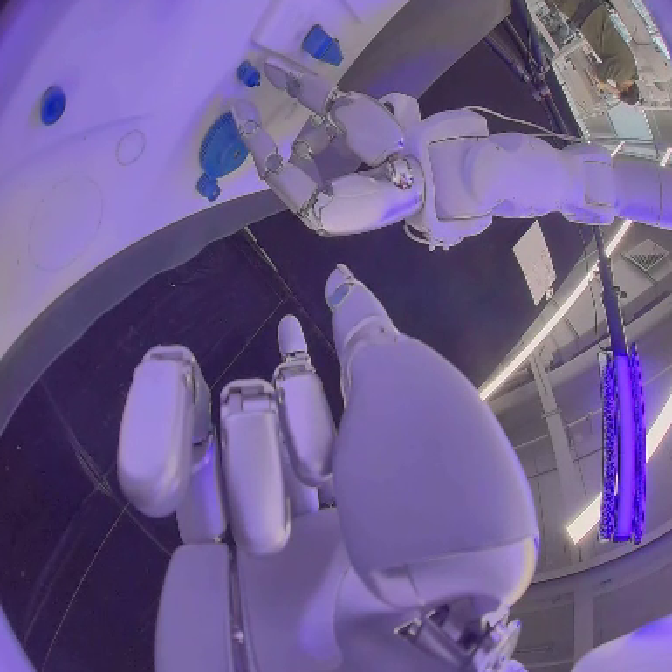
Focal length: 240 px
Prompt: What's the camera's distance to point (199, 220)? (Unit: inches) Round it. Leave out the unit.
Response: 10

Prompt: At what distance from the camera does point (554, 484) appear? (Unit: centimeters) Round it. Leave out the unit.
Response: 146

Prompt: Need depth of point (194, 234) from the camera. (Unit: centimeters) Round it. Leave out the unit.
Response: 28

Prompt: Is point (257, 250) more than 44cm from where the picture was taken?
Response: Yes

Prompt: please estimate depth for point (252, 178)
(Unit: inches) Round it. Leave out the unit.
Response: 12

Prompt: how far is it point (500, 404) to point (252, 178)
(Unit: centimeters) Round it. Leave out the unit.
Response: 339

